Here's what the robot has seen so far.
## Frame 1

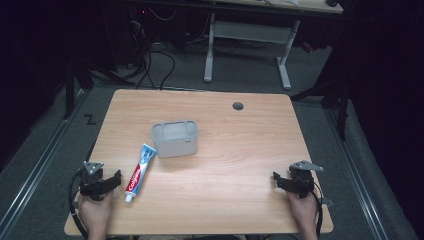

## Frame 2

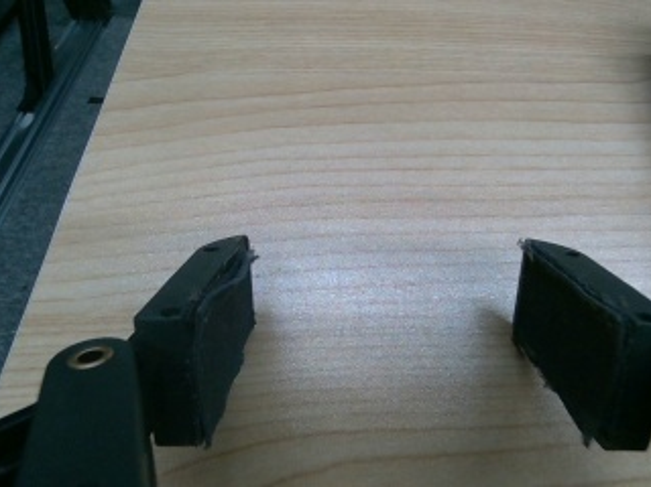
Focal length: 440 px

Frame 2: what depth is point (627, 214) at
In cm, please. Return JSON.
{"estimate_cm": 12.0}
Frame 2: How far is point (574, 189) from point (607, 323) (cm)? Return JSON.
{"estimate_cm": 7.3}
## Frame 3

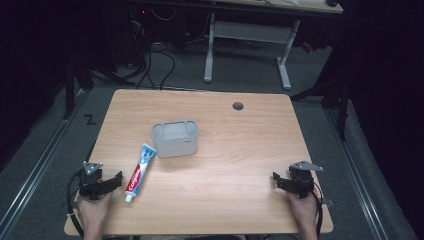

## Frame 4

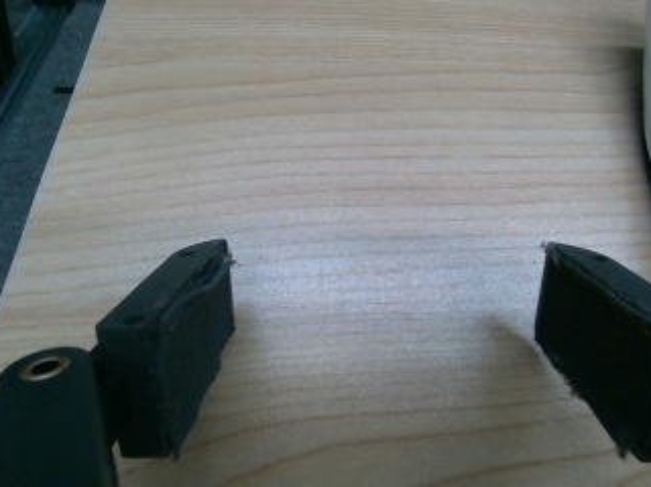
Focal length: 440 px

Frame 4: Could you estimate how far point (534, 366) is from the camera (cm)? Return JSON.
{"estimate_cm": 10.2}
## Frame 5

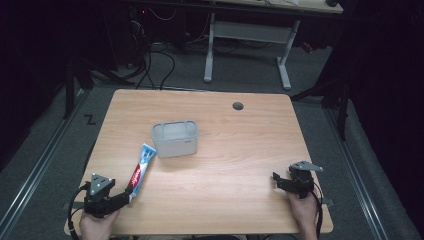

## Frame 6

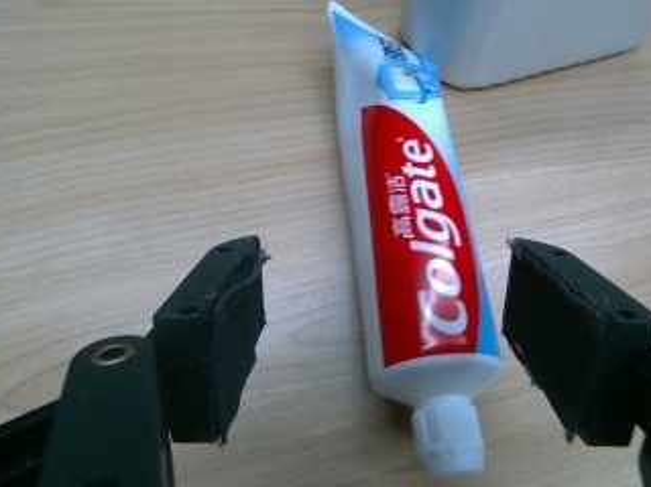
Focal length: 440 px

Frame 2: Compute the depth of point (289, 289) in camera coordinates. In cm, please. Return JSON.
{"estimate_cm": 11.2}
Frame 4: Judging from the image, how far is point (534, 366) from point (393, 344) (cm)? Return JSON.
{"estimate_cm": 3.3}
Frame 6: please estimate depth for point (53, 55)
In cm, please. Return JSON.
{"estimate_cm": 22.9}
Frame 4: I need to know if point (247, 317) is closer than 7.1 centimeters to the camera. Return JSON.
{"estimate": false}
